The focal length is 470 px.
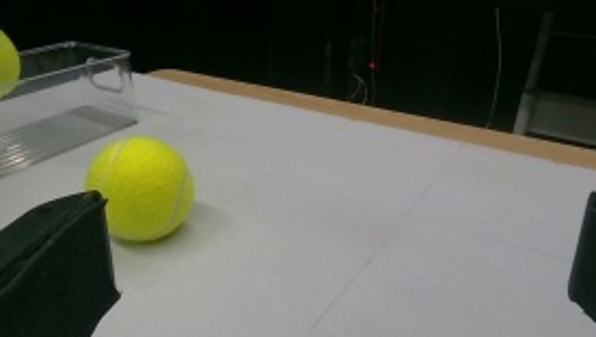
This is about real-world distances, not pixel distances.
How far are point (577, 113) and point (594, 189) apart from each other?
126.0 cm

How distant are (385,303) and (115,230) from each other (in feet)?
0.53

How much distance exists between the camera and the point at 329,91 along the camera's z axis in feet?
5.15

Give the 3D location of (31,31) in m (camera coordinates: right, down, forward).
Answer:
(-0.582, -0.299, 1.041)

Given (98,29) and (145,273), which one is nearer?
(145,273)

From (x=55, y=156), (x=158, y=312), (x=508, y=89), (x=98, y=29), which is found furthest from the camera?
(x=508, y=89)

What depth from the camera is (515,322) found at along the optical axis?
0.23 m

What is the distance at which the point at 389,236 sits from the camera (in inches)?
12.03

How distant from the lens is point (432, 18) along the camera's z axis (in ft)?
4.73

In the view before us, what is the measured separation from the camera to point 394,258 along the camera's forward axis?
0.28 meters

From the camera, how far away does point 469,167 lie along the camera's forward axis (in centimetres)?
39.6

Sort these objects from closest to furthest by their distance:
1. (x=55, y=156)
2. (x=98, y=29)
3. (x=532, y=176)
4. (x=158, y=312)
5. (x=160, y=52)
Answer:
(x=158, y=312) < (x=532, y=176) < (x=55, y=156) < (x=98, y=29) < (x=160, y=52)

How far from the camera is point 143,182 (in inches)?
10.68

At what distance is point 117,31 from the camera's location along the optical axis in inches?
47.80

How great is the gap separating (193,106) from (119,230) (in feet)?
0.94

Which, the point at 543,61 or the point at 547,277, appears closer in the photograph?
the point at 547,277

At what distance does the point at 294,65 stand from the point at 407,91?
382 mm

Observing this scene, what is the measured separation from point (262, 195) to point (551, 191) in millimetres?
222

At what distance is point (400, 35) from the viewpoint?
1.50 metres

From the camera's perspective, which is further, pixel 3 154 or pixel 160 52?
pixel 160 52

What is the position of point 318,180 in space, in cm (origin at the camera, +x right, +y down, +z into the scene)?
(1.7, 1.0, 37.7)

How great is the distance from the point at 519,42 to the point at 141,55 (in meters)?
1.08

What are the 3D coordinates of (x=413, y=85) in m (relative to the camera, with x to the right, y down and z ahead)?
(0.378, -0.271, 1.548)
